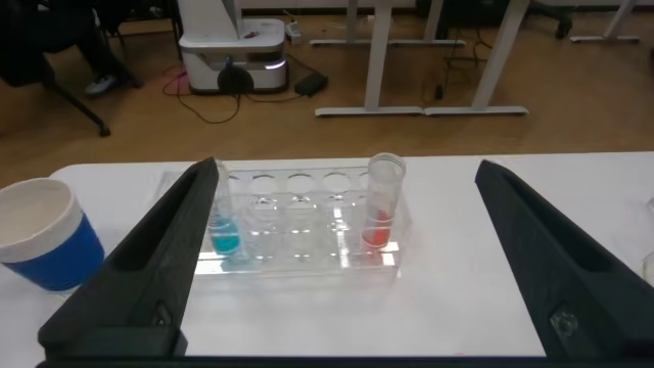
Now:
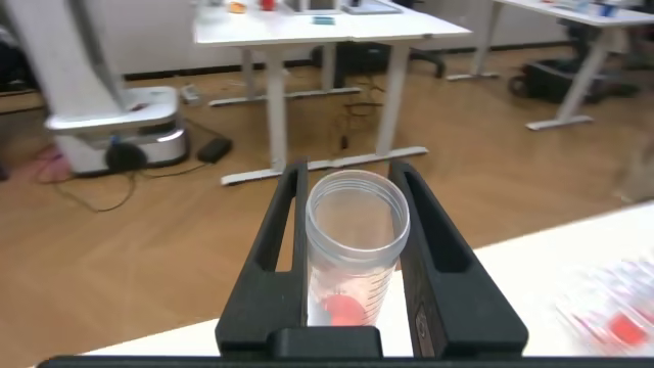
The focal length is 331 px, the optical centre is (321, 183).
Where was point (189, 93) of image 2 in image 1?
[293, 30]
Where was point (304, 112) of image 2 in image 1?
[399, 60]
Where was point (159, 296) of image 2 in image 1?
hidden
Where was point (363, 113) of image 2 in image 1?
[463, 68]
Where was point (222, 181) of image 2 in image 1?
[315, 112]
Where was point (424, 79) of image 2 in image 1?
[543, 37]
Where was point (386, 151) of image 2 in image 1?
[483, 107]
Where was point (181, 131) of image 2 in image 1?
[284, 62]
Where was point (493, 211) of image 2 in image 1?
hidden
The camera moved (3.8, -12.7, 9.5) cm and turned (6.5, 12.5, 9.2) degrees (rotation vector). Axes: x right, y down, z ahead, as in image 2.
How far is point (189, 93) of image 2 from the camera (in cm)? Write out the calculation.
Same point in image 1: (293, 30)
Lens distortion: small
With the camera's turn undone = (293, 30) rotated by (-6.5, -12.5, -9.2) degrees = (199, 79)
Shift in y = 79 − 93 = -14 px
Pixels from centre = 79 − 183 = -104 px
Depth = (focal length × move down − pixels from centre × move ahead) / shift = (331 × (-12.7) − (-104) × 9.5) / (-14) = (-4203.7 − (-988)) / (-14) = -3215.7 / (-14) = 229.7 cm
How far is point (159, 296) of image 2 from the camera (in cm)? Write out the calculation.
Same point in image 1: hidden, so can't triangulate
Depth ≈ 115.8 cm
